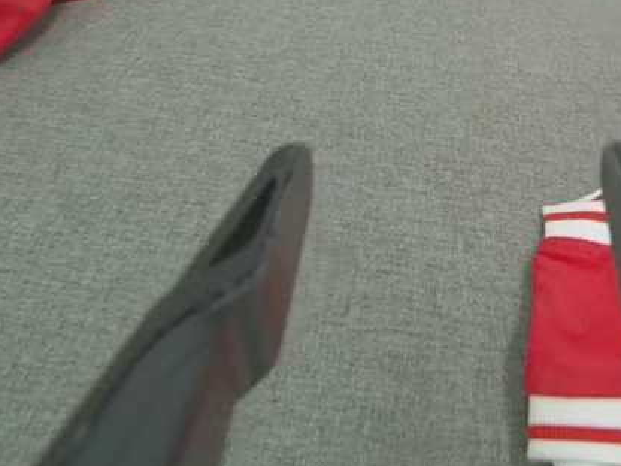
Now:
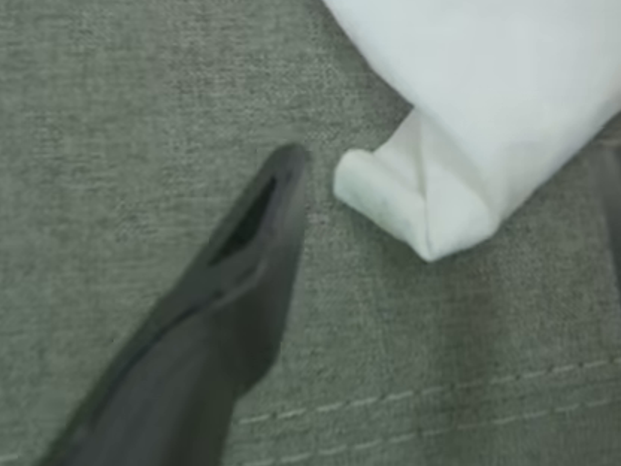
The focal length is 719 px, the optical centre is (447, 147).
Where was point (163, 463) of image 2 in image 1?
on the gripper
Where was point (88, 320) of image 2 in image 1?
out of view
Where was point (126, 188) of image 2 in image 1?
out of view
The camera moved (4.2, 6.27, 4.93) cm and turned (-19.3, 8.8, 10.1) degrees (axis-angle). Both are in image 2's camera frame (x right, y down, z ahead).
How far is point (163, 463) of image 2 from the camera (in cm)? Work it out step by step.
In image 1: it moves with the camera, so can't triangulate
Depth by eye ~ 6.5 cm
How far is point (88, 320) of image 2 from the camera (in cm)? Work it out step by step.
In image 1: out of view, so can't triangulate
Depth by eye ~ 11.3 cm
